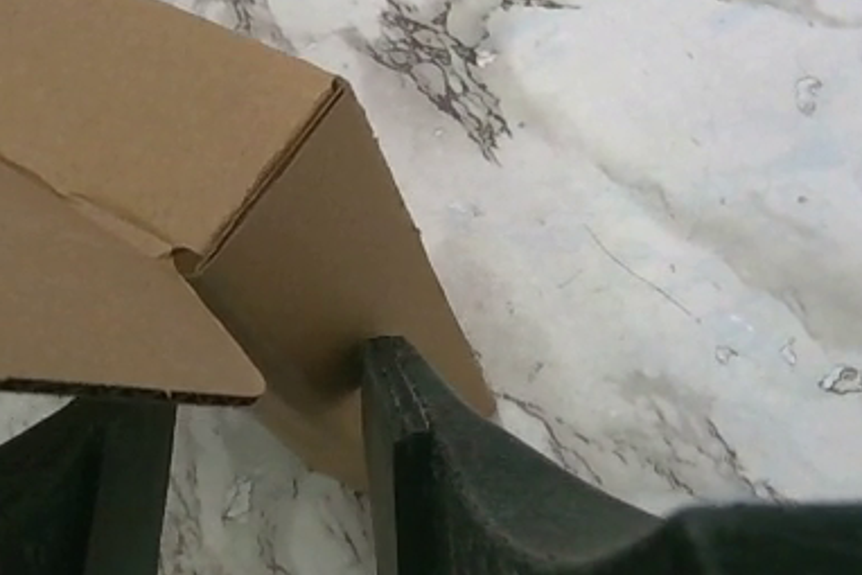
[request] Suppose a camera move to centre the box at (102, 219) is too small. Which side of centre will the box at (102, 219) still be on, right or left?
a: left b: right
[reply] a
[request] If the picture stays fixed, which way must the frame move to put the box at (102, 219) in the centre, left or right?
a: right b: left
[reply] b
